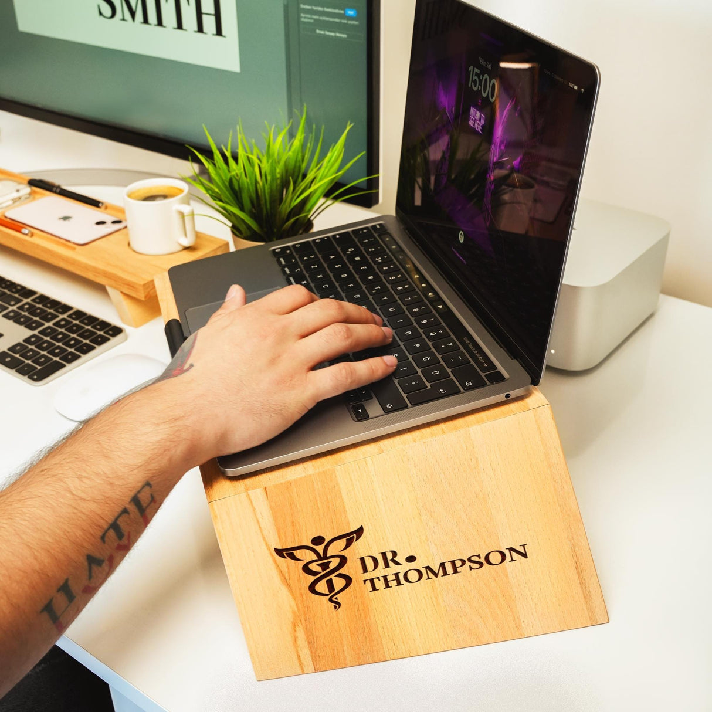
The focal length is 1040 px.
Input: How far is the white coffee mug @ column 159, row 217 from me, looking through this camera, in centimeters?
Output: About 102.3 cm
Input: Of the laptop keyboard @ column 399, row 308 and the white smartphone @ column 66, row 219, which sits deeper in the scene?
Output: The white smartphone
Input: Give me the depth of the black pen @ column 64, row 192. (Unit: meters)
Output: About 1.149 m
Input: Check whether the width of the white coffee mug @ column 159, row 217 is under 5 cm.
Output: No
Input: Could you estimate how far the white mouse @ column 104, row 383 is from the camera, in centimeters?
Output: About 90.8 cm
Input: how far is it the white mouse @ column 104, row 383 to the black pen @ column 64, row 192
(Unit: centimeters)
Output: About 33.2 cm
